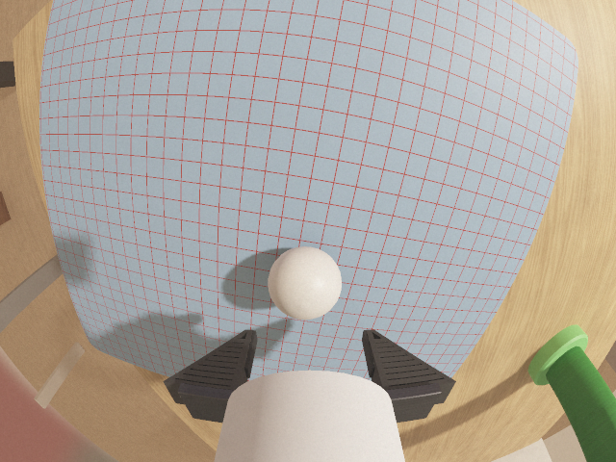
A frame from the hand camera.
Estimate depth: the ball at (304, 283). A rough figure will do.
14 centimeters.
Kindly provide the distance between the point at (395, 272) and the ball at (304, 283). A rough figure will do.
7 centimeters.
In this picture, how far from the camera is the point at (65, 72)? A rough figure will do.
12 centimeters.
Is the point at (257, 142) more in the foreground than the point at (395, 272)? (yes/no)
Yes.
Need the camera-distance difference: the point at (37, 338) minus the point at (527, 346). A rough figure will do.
127 centimeters.
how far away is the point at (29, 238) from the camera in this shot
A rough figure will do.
105 centimeters.
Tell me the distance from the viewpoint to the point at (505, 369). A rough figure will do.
24 centimeters.
